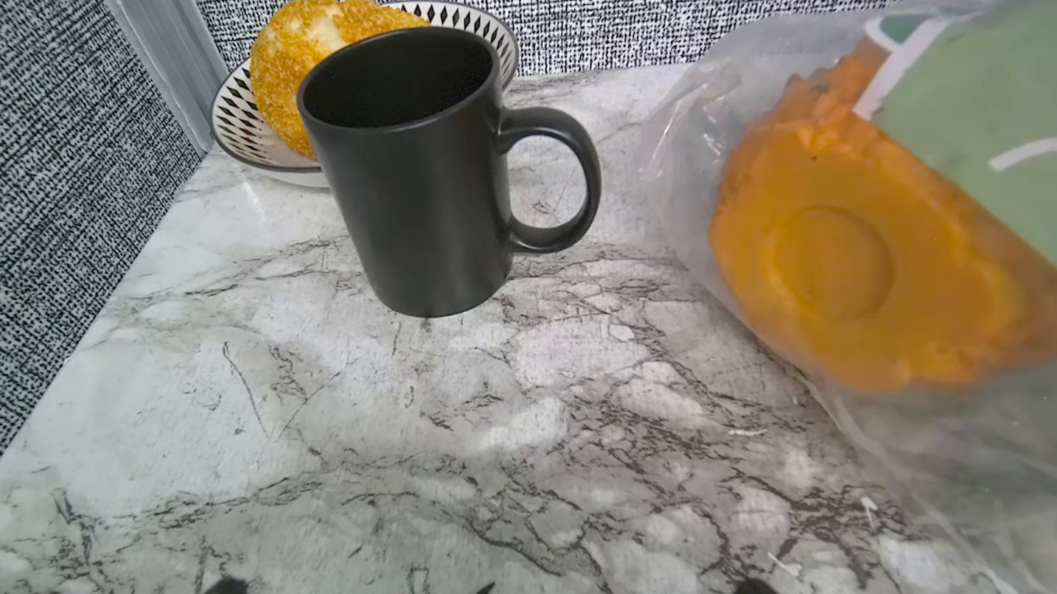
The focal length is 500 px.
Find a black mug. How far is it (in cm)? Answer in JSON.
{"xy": [412, 127], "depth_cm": 17.7}
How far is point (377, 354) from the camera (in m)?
0.23
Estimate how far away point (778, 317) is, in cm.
17.5
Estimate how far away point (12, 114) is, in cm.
31.2
